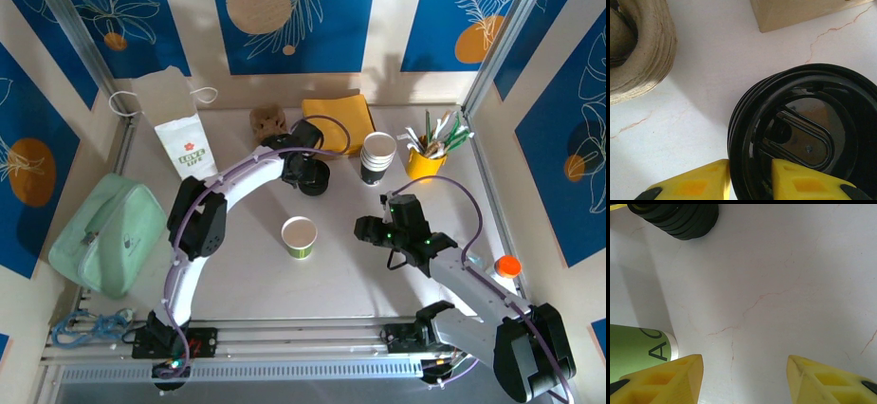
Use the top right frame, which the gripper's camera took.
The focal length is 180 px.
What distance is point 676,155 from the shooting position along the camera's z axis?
15.7cm

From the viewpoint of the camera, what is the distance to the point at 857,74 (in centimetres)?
9.2

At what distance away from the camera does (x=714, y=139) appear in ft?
0.518

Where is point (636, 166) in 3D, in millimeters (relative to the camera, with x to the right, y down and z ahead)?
(-94, 58, 155)

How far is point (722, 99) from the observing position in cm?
15.9

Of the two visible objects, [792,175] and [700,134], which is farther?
[700,134]

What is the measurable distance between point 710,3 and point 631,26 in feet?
0.266

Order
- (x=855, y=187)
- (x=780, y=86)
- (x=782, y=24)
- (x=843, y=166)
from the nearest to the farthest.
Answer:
(x=855, y=187), (x=780, y=86), (x=843, y=166), (x=782, y=24)

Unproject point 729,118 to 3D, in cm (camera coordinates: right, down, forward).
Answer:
(-1.3, 1.7, 15.9)

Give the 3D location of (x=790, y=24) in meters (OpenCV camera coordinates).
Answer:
(0.042, -0.068, 0.157)

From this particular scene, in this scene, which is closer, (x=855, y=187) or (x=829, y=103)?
(x=855, y=187)

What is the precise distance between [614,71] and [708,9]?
103 mm

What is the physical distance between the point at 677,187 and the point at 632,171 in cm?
12.0

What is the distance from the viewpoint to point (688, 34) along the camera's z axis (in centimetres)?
15.9

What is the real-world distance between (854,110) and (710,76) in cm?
11.4

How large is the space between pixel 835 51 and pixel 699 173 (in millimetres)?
158

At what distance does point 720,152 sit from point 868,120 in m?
0.116

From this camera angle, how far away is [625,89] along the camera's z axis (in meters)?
0.097

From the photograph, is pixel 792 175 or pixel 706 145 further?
pixel 706 145

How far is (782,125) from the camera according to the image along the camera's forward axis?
0.367ft

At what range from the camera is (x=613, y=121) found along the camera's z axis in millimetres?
155

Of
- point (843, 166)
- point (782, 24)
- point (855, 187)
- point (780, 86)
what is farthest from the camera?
point (782, 24)

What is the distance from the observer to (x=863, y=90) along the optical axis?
0.093 m
